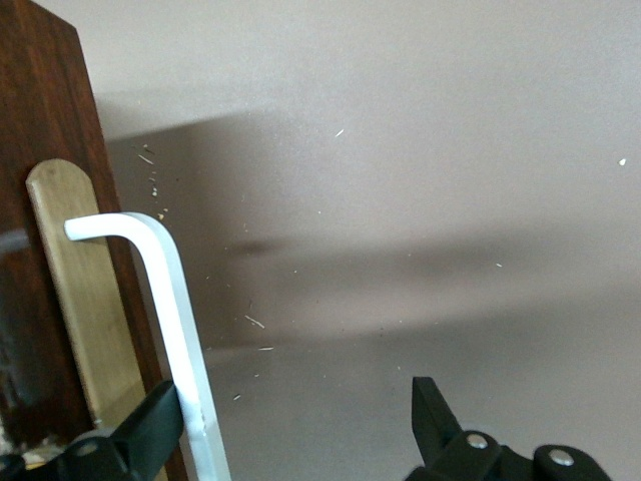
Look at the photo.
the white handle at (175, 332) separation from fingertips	5.8 cm
